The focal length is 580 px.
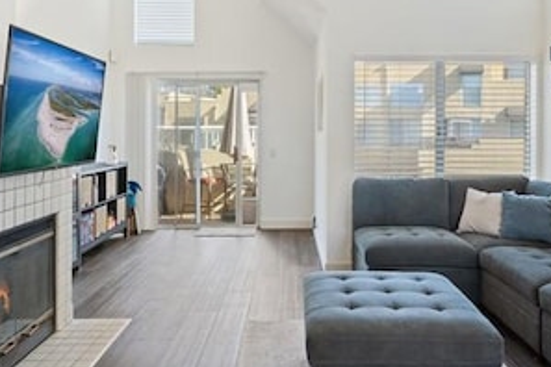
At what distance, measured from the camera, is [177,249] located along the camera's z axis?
6.74 m

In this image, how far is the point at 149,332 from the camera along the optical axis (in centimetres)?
399

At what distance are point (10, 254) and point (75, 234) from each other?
234cm

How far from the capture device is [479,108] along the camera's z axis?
17.7ft

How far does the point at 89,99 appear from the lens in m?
4.09

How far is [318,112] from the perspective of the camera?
6.64 meters

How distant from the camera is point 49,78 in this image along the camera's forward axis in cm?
346

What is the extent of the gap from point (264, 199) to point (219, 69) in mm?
1841

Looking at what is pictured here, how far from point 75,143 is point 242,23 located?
4.34 meters

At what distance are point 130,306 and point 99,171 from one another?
2329mm

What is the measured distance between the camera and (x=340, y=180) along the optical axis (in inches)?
218

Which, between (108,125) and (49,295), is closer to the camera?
(49,295)

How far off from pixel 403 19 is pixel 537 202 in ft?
6.98

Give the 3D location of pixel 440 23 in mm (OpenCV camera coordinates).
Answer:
(1568, -1521, 5312)

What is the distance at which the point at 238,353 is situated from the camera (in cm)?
354

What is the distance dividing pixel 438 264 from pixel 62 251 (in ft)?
8.58

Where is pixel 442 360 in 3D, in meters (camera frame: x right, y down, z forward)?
(0.69, 0.72, 2.39)

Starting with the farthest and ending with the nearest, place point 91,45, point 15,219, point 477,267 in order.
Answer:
point 91,45 > point 477,267 > point 15,219

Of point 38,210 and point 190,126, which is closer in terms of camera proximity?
point 38,210

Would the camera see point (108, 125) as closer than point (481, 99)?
No

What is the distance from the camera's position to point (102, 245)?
23.4ft

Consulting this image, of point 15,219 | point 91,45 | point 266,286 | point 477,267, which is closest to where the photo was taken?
point 15,219

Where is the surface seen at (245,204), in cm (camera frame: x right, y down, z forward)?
(-38, 28, 819)
